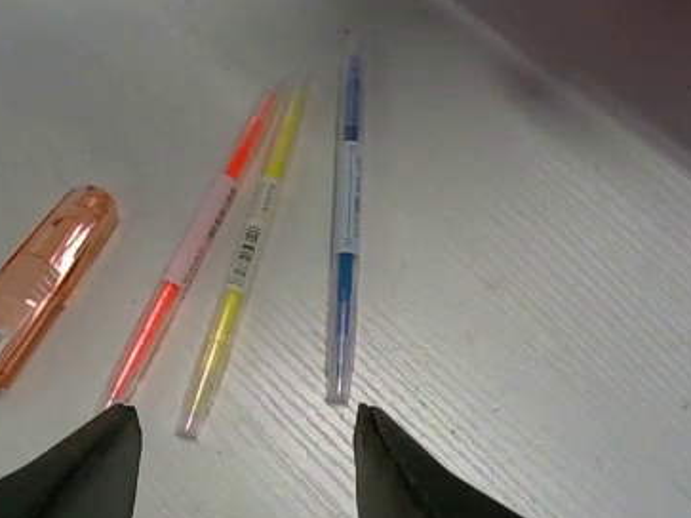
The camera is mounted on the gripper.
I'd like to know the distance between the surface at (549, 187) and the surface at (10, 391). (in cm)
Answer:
21.5
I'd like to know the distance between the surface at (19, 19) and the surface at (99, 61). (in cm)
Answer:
4.5
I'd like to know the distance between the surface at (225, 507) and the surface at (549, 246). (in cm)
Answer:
15.2
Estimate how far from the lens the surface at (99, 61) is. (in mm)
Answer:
317
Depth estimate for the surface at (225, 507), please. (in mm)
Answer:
237
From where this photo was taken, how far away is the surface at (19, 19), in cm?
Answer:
32.6
